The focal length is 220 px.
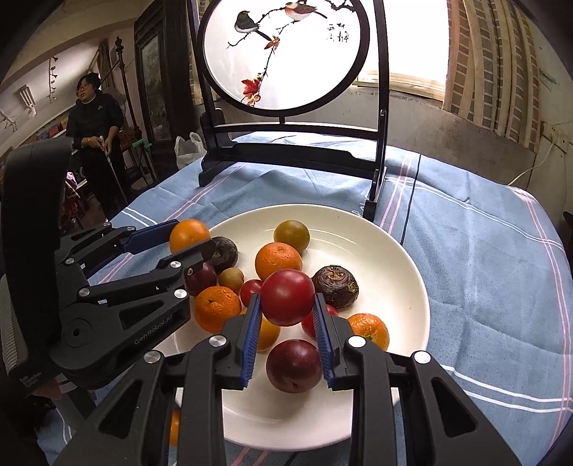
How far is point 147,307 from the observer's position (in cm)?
8.9

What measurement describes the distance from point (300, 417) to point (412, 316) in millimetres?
121

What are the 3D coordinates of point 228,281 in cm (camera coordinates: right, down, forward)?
(-5.8, 3.6, 20.5)

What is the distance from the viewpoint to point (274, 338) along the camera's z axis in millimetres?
159

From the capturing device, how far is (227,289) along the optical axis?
0.616 feet

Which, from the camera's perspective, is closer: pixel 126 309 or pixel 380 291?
pixel 126 309

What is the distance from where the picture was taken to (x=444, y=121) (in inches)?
25.11

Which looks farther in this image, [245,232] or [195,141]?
[195,141]

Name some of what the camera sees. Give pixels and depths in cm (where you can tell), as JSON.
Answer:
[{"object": "red tomato", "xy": [287, 302], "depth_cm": 10.8}, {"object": "black-framed round bird screen", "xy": [287, 54], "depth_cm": 24.6}, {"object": "person", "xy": [93, 118]}, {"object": "greenish citrus", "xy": [292, 237], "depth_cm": 23.1}, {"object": "white plate", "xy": [401, 251], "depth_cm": 19.9}, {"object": "dark brown wrinkled fruit", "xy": [336, 286], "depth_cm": 18.3}]

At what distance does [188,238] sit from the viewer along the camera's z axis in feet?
0.526

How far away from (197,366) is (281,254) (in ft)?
0.478

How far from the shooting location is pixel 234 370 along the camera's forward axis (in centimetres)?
6.7

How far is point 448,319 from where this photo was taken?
17.0 cm

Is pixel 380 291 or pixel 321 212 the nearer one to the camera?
pixel 380 291

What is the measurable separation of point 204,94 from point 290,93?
0.193 meters

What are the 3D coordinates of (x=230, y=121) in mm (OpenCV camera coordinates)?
(-360, -768, 1196)

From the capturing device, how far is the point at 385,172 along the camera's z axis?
372mm

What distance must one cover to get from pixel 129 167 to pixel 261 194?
3.125 metres
